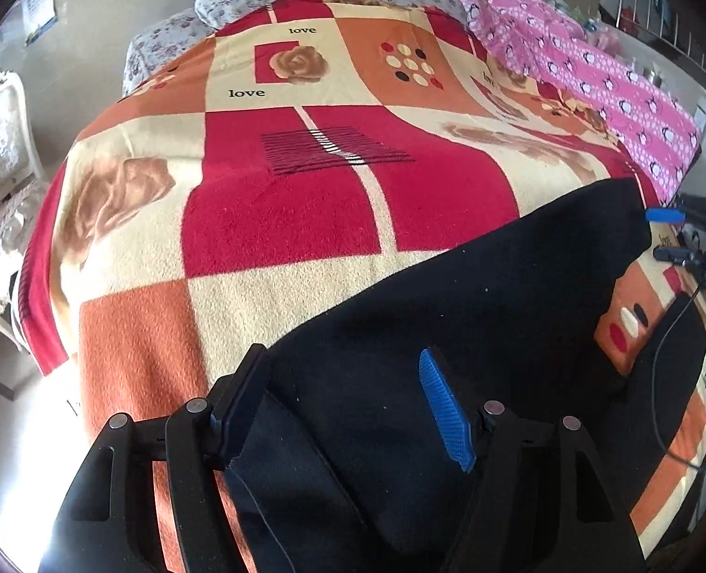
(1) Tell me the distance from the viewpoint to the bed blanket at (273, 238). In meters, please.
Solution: 0.170 meters, roughly.
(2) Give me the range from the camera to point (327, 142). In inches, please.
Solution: 10.9 inches.
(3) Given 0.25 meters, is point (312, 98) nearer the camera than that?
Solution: nope
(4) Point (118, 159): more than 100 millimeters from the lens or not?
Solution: yep
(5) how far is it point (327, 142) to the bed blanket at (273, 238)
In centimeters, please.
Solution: It comes to 16.7 centimeters.
